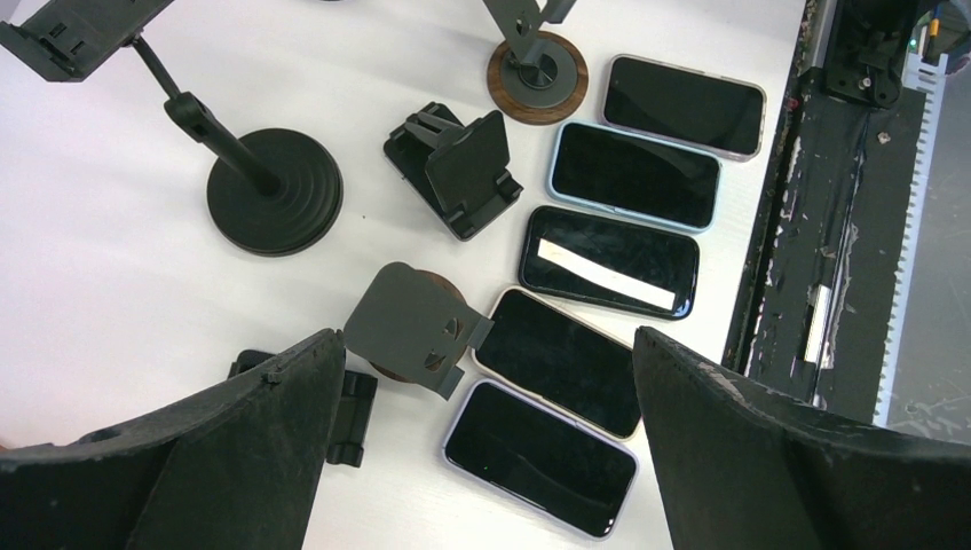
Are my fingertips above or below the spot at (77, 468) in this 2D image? above
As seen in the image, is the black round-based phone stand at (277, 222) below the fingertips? no
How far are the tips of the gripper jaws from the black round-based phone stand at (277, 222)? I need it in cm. 32.1
